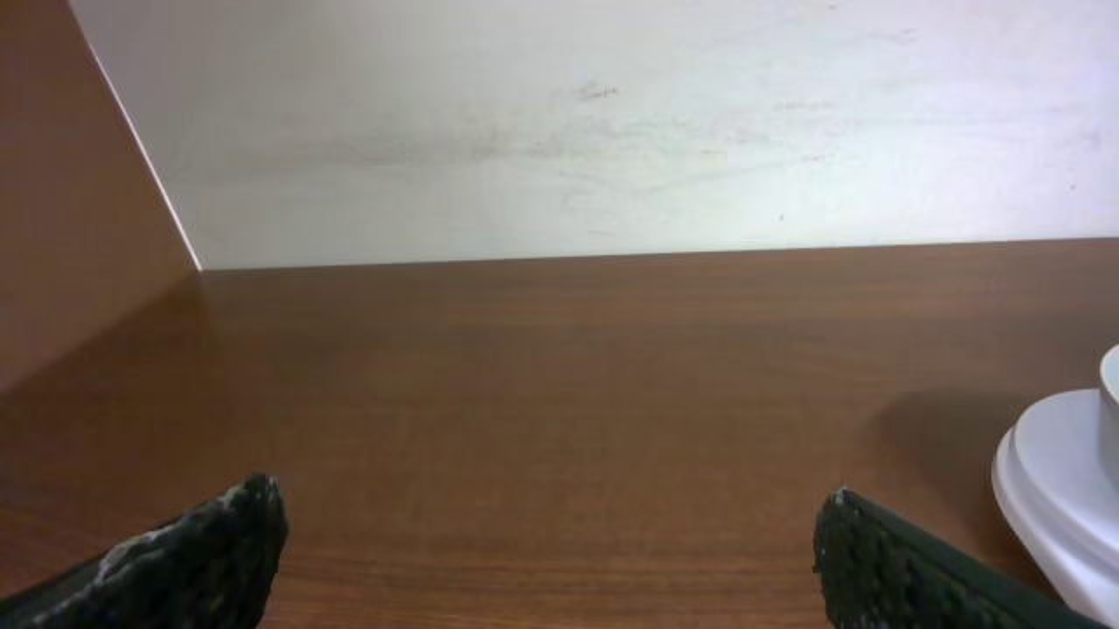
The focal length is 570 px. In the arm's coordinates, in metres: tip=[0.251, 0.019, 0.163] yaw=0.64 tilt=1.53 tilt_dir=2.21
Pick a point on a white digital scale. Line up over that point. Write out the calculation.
White digital scale: at (1055, 474)
Spot straight below the gripper: below the image
Error right in the image ≈ 0.215 m
Error up in the image ≈ 0.126 m
Image right, in the arm's axes = (cos(yaw), sin(yaw)) = (cos(0.64), sin(0.64)) = (0.802, 0.597)
Image up, in the arm's axes = (-sin(yaw), cos(yaw)) = (-0.597, 0.802)
Move = error right × image right + error up × image up = 0.215 × (0.802, 0.597) + 0.126 × (-0.597, 0.802) = (0.097, 0.229) m
Goal = tip + move = (0.251, 0.019) + (0.097, 0.229) = (0.348, 0.248) m
Distance to move = √(0.097² + 0.229²) = 0.249 m
Lined up before moving (within 0.02 m)? 0.249 ≥ 0.02, so no
